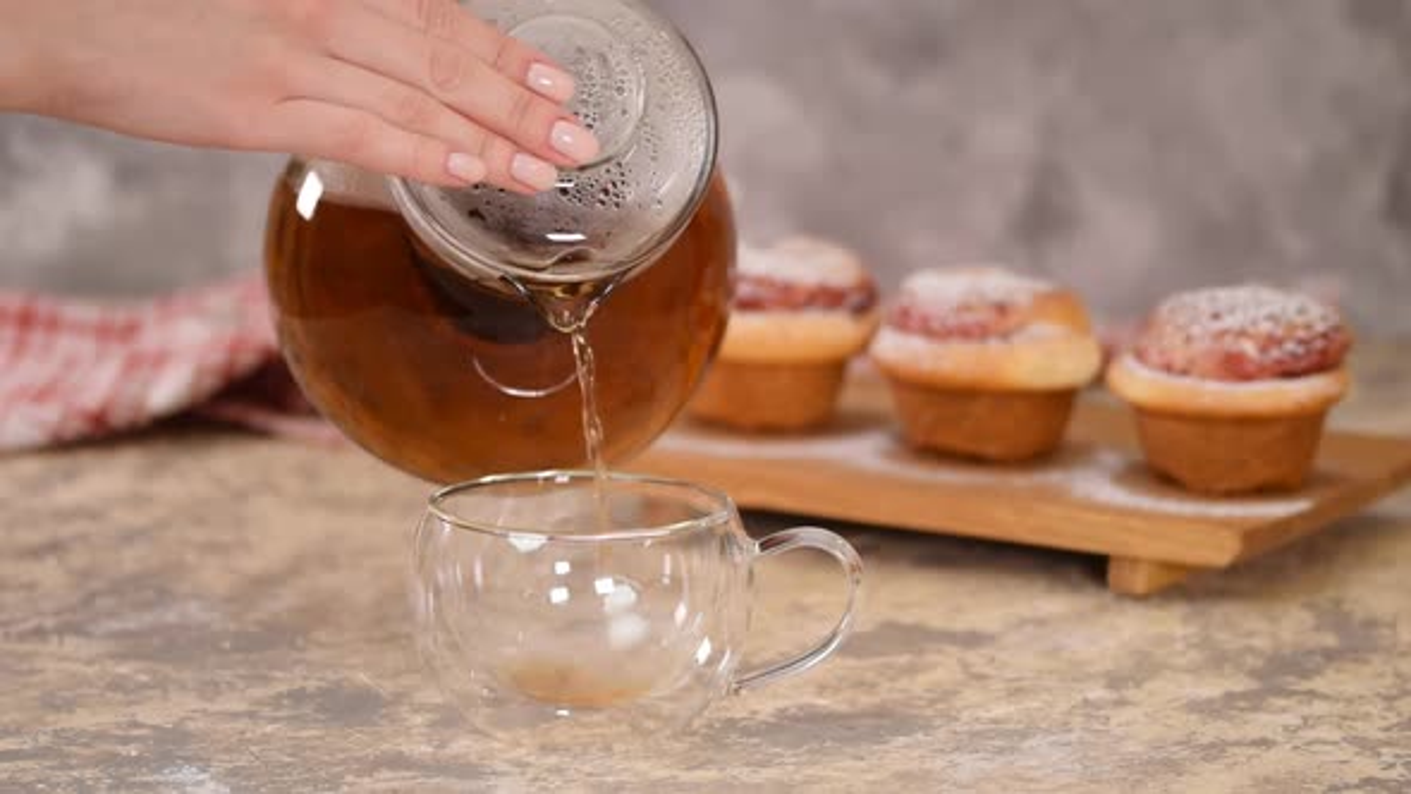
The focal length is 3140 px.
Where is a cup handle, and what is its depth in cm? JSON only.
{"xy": [847, 613], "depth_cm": 82.4}
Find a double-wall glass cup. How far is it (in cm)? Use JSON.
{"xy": [594, 601], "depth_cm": 79.9}
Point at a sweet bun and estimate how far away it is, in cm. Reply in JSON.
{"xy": [1235, 386], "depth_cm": 100.2}
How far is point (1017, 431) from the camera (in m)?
1.05
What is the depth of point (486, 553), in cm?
79.4
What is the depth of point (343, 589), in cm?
97.2
